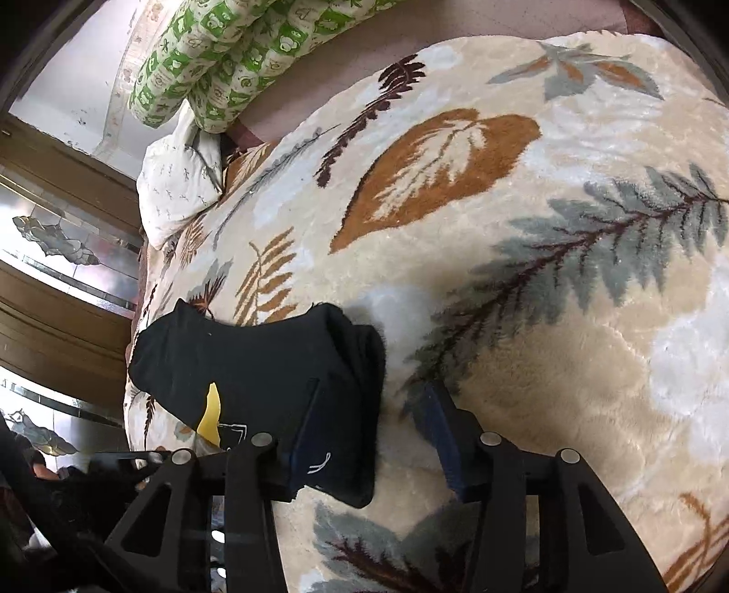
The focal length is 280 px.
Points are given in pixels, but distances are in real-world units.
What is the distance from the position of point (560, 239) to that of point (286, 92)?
1.405 ft

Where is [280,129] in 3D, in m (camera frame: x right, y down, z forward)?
(-0.157, -0.316, 0.388)

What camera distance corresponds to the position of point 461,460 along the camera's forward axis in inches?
2.77

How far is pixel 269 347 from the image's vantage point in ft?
0.597

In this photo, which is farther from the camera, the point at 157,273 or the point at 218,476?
the point at 157,273

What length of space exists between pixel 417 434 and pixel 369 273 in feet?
0.316

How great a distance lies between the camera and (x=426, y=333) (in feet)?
0.447

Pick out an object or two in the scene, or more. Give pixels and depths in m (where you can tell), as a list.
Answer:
- black pants (274, 356): 0.177 m
- white pillow (178, 192): 0.422 m
- green-patterned bolster (216, 56)
- leaf-patterned blanket (501, 228): 0.127 m

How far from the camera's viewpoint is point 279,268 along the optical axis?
23.2cm

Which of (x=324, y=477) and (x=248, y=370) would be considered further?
(x=248, y=370)

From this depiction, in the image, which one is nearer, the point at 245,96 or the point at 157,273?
the point at 245,96

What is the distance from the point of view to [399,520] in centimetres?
10.8

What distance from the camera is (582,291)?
0.095 meters

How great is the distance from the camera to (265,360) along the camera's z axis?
18.1cm

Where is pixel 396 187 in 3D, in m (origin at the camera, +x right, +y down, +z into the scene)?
(0.017, -0.088, 0.181)

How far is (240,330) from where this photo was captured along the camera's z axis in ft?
0.716

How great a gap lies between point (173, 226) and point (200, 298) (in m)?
0.308

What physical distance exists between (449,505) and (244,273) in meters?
0.273
